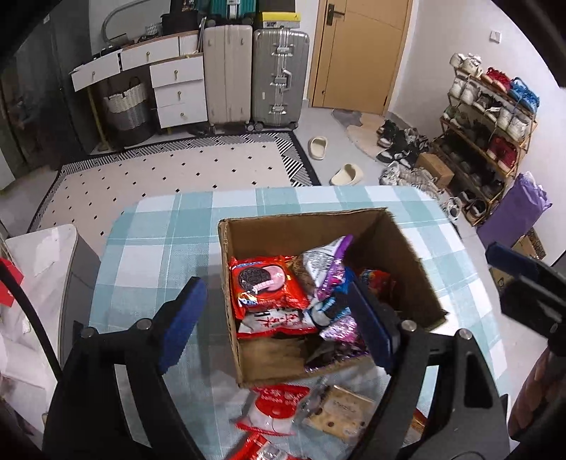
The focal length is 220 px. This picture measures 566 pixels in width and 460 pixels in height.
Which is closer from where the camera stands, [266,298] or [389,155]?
[266,298]

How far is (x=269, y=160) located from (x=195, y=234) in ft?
3.899

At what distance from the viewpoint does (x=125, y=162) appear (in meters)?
1.369

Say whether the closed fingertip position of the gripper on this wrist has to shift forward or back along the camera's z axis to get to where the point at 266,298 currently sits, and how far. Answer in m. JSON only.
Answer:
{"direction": "forward", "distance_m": 0.063}

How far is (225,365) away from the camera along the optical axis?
0.233m

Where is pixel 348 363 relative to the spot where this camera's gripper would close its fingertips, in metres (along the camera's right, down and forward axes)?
(0.061, 0.085, 0.020)

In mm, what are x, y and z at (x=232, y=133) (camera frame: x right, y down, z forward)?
(-368, -743, 1663)

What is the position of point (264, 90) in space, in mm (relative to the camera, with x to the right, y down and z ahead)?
(-92, -960, 1357)

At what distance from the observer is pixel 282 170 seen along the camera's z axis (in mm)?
1399

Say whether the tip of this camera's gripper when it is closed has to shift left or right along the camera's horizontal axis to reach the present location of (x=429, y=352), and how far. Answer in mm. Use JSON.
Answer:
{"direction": "right", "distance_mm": 54}

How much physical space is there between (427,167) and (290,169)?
1.149 metres

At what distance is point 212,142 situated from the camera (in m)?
1.574

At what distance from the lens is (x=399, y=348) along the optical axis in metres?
0.062

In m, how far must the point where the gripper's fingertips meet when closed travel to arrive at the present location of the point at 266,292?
0.072

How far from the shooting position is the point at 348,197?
17.38 inches

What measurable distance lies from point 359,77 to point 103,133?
276.4cm

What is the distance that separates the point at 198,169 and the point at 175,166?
19.3cm

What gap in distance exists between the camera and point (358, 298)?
0.099m

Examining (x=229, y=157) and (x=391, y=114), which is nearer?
(x=229, y=157)

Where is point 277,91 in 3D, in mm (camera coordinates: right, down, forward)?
(2, -961, 1375)

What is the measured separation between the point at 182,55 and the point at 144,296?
1538 millimetres

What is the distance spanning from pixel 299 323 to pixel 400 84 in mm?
3207

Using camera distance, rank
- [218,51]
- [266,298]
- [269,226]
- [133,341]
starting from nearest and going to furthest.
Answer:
[133,341], [266,298], [269,226], [218,51]

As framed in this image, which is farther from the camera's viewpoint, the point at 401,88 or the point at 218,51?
the point at 401,88

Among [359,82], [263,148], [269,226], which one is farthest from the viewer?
[359,82]

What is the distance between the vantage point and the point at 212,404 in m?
0.193

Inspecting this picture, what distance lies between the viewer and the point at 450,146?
141.5 centimetres
